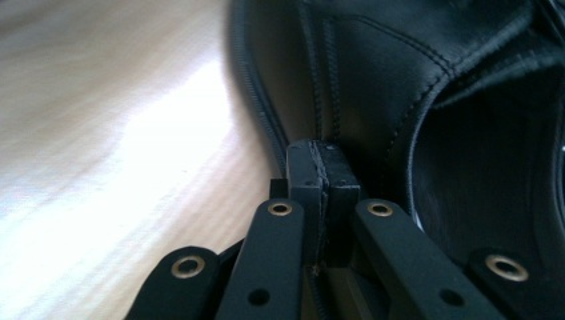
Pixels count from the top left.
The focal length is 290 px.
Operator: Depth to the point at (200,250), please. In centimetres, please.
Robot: About 6.3cm.
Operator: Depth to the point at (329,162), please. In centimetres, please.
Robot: About 9.7cm.
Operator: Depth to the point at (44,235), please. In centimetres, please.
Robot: About 11.1cm.
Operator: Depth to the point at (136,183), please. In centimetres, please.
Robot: About 12.8cm.
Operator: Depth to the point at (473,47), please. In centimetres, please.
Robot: About 9.4cm.
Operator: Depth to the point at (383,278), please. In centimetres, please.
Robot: About 6.0cm.
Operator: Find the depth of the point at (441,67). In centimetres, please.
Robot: About 9.2cm.
